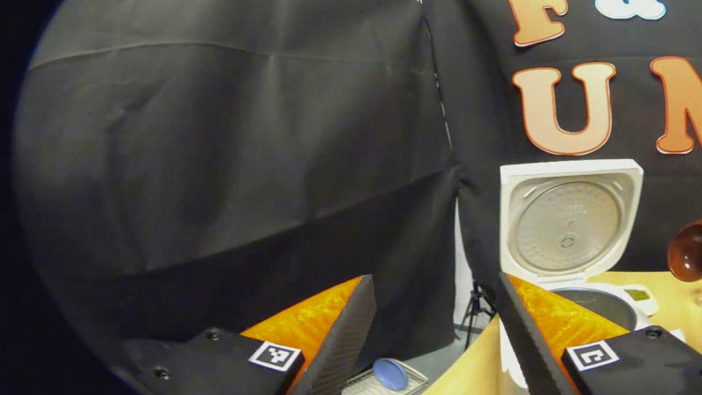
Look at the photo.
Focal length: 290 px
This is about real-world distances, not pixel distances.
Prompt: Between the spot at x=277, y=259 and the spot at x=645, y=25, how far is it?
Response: 115 cm

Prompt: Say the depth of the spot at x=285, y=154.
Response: 54 cm

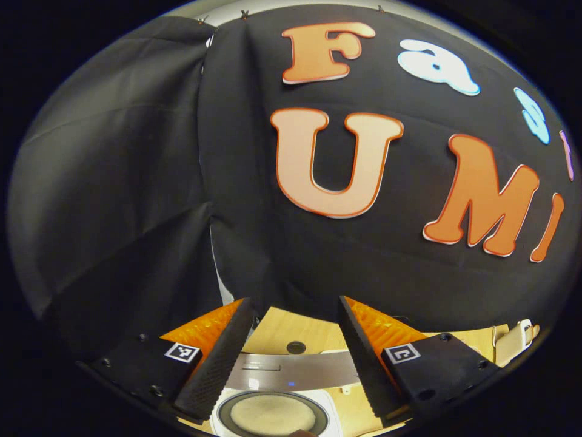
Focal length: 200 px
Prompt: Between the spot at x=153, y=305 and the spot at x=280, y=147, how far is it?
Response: 74 cm

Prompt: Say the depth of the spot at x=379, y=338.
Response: 8 cm

